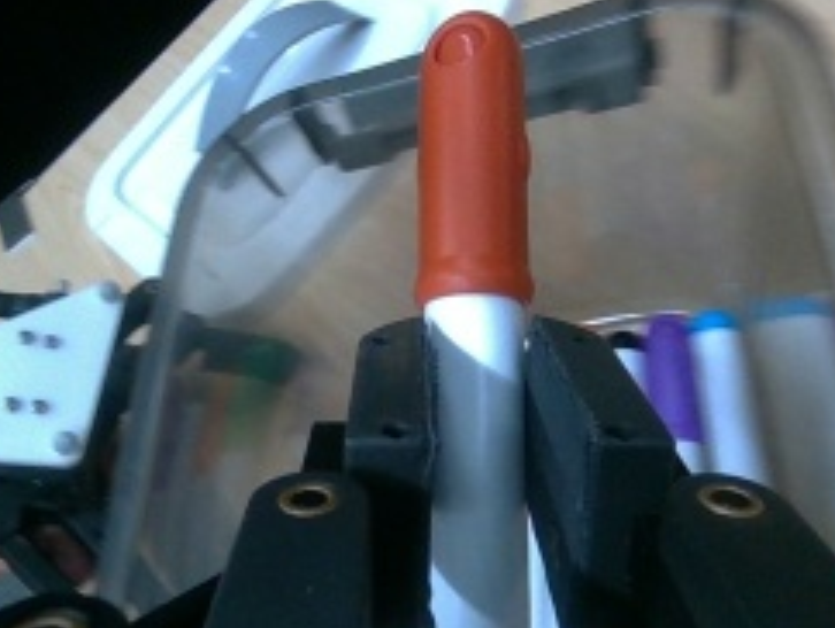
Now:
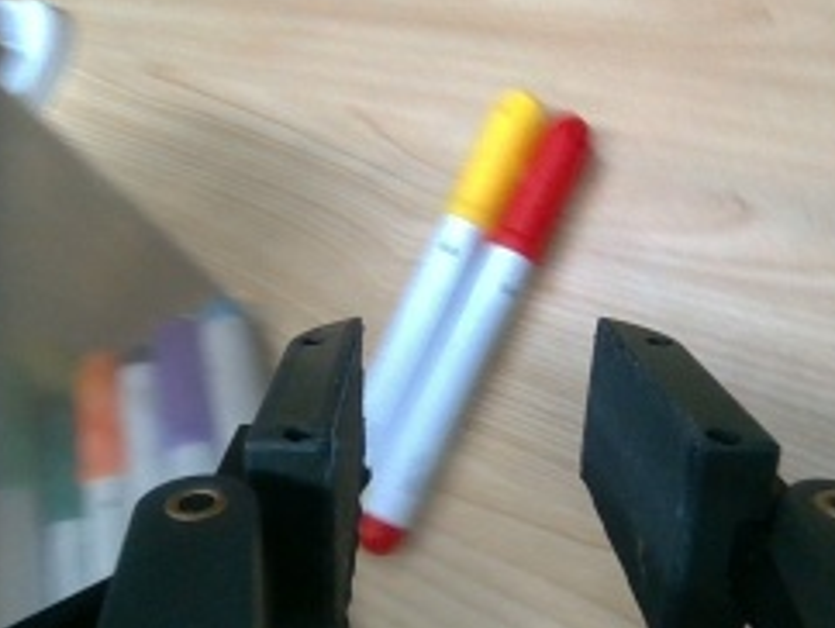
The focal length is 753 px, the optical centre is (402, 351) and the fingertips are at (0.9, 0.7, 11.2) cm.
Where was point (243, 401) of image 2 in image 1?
[739, 406]
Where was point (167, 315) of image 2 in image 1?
[658, 308]
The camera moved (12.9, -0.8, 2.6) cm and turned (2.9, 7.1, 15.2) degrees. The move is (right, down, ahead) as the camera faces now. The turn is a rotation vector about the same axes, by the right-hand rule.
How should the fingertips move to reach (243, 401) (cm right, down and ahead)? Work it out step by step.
Match in image 1: (739, 406)
Lens distortion: small
With the camera's turn undone = (739, 406) rotated by (-2.9, -7.1, -15.2) degrees = (641, 366)
Disparity in x = 641 - 243 = 398 px
Pixels from centre = 641 - 402 = 239 px
Depth = (focal length * move right - pixels from centre * move ahead) / disparity = (753 * 12.9 - 239 * 2.6) / 398 = (9713.7 - 621.4) / 398 = 9092.3 / 398 = 22.8 cm
Right of the camera = (x - centre x) * depth / focal length = (243 - 402) * 22.8 / 753 = -4.8 cm
Down from the camera = (y - centre y) * depth / focal length = (401 - 351) * 22.8 / 753 = 1.5 cm
From the fingertips = (right, down, depth) - fingertips = (-4.8, 1.5, 22.8) - (0.9, 0.7, 11.2) = (-5.7, 0.8, 11.6) cm
Would the fingertips close on that exact spot? no
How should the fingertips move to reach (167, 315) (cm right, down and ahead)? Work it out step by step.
Match in image 1: (658, 308)
Lens distortion: small
With the camera's turn undone = (658, 308) rotated by (-2.9, -7.1, -15.2) degrees = (544, 295)
Disparity in x = 544 - 167 = 377 px
Pixels from centre = 544 - 402 = 142 px
Depth = (focal length * move right - pixels from centre * move ahead) / disparity = (753 * 12.9 - 142 * 2.6) / 377 = (9713.7 - 369.2) / 377 = 9344.5 / 377 = 24.8 cm
Right of the camera = (x - centre x) * depth / focal length = (167 - 402) * 24.8 / 753 = -7.7 cm
Down from the camera = (y - centre y) * depth / focal length = (315 - 351) * 24.8 / 753 = -1.2 cm
From the fingertips = (right, down, depth) - fingertips = (-7.7, -1.2, 24.8) - (0.9, 0.7, 11.2) = (-8.6, -1.9, 13.6) cm
Would the fingertips close on that exact spot? no
